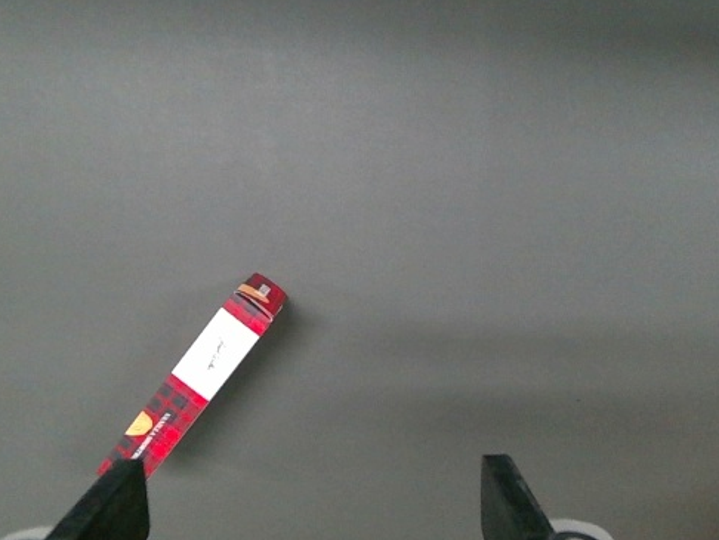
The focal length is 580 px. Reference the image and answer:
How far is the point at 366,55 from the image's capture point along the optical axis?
52.4cm

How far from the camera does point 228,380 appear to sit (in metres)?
0.577

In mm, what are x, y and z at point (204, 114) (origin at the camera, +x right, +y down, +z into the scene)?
(-143, -144, 529)

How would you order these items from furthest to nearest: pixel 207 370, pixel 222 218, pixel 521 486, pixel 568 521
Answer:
pixel 568 521
pixel 222 218
pixel 207 370
pixel 521 486

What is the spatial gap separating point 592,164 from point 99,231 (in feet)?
1.536

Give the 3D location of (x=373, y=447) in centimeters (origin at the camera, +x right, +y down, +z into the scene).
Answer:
(1.4, 17.8, 57.5)

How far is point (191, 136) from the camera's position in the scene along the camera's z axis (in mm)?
531

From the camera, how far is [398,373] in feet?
1.848

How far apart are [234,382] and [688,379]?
45.6cm

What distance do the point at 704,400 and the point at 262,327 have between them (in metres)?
0.444

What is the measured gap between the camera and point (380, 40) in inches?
20.54

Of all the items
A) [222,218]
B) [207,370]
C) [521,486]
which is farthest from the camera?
[222,218]

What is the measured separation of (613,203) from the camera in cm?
54.4

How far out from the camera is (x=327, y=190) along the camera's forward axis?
539 millimetres

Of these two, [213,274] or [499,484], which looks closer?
[499,484]

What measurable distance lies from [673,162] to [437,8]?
0.865 feet

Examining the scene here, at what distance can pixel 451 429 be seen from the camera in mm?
574

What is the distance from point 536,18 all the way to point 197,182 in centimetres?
34.4

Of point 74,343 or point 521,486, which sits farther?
point 74,343

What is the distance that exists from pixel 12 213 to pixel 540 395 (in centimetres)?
54.0

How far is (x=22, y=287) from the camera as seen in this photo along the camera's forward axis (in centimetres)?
54.5

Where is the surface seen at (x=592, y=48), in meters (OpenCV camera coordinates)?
(0.212, -0.202, 0.524)

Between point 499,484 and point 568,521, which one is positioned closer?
point 499,484
